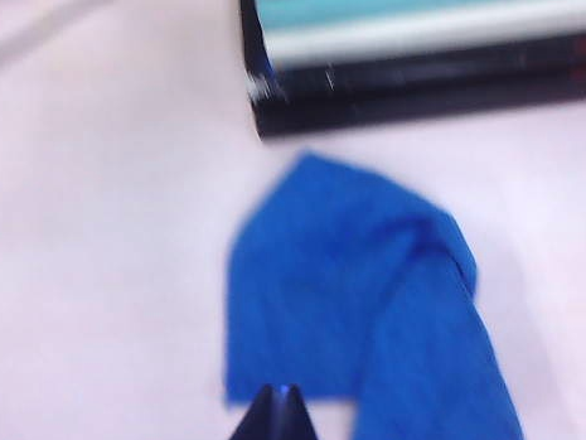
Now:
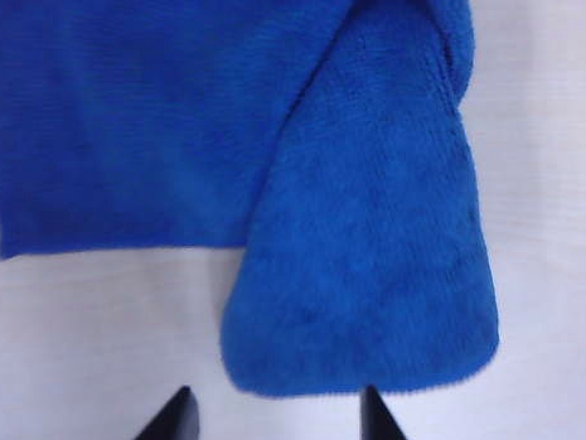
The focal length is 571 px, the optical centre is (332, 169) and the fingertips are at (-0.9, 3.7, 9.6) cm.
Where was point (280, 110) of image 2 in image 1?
[378, 306]
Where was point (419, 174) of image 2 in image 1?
[453, 332]
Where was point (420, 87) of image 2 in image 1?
[448, 288]
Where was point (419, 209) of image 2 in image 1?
[455, 352]
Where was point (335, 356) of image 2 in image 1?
out of view
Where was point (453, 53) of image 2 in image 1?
[464, 272]
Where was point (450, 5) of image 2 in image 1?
[458, 249]
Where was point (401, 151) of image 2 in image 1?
[442, 321]
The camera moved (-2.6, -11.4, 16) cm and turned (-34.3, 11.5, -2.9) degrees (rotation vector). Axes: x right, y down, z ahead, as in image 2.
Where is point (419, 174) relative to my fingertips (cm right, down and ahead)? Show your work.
Same point in image 1: (453, 332)
Lens distortion: small
Corrected for the turn = (453, 332) rotated by (34.3, -11.5, 2.9) degrees = (335, -18)
Disparity in y = -18 − 174 = -192 px
Pixels from centre = -18 − 169 = -187 px
Depth = (focal length × move down − pixels from centre × move ahead) ÷ disparity = (571 × (-11.4) − (-187) × 16) ÷ (-192) = (-6509.4 − (-2992)) ÷ (-192) = -3517.4 ÷ (-192) = 18.3 cm
Right of the camera = (x − centre x) × depth ÷ focal length = (419 − 332) × 18.3 ÷ 571 = 2.8 cm
Down from the camera = (y − centre y) × depth ÷ focal length = (174 − 169) × 18.3 ÷ 571 = 0.2 cm
Offset = (right, down, depth) − fingertips = (2.8, 0.2, 18.3) − (-0.9, 3.7, 9.6) = (3.7, -3.5, 8.7) cm
If I closed now, would that point be between the fingertips? no
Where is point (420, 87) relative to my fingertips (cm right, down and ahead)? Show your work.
Same point in image 1: (448, 288)
Lens distortion: small
Corrected for the turn = (448, 288) rotated by (34.3, -11.5, 2.9) degrees = (334, -65)
Disparity in y = -65 − 87 = -152 px
Pixels from centre = -65 − 169 = -234 px
Depth = (focal length × move down − pixels from centre × move ahead) ÷ disparity = (571 × (-11.4) − (-234) × 16) ÷ (-152) = (-6509.4 − (-3744)) ÷ (-152) = -2765.4 ÷ (-152) = 18.2 cm
Right of the camera = (x − centre x) × depth ÷ focal length = (420 − 332) × 18.2 ÷ 571 = 2.8 cm
Down from the camera = (y − centre y) × depth ÷ focal length = (87 − 169) × 18.2 ÷ 571 = -2.6 cm
Offset = (right, down, depth) − fingertips = (2.8, -2.6, 18.2) − (-0.9, 3.7, 9.6) = (3.7, -6.3, 8.6) cm
If I closed now, would that point be between the fingertips? no
